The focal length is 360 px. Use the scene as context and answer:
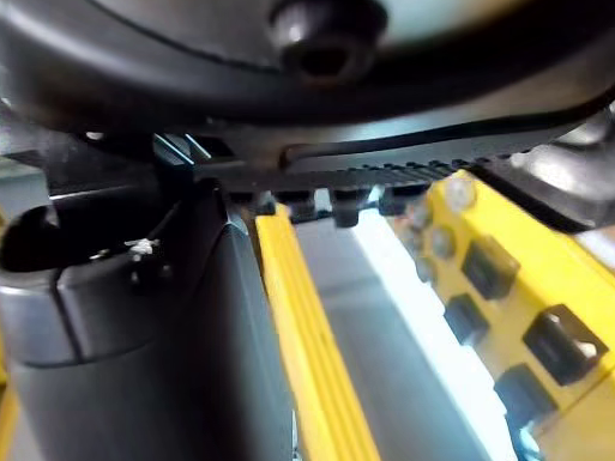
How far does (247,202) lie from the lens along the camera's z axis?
0.317ft

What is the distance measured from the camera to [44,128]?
0.061 m

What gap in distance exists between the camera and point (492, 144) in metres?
0.071

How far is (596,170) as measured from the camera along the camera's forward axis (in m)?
0.146

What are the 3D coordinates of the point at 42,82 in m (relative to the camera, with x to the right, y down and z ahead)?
(-0.039, -0.022, 0.052)

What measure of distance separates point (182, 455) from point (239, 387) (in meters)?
0.015

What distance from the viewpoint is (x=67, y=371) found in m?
0.051

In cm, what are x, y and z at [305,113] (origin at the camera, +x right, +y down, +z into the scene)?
(0.0, -1.8, 5.6)

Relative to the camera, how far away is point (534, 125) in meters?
0.068

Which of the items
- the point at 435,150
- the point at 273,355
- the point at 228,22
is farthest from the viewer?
the point at 273,355

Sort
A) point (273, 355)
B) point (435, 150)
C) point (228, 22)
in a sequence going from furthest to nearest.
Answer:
point (273, 355) → point (435, 150) → point (228, 22)

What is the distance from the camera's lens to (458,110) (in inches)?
2.37

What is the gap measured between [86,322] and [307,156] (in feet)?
0.149

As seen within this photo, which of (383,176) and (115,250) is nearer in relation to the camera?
(115,250)

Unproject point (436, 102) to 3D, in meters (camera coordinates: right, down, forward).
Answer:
(0.020, -0.020, 0.058)

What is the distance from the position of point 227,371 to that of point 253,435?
0.060 ft

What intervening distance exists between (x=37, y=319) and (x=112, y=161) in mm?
29

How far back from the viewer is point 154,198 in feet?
0.214

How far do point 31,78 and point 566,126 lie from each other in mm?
90

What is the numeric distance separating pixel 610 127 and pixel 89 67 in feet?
0.560

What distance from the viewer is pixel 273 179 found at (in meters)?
0.082

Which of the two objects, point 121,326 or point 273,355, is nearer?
point 121,326
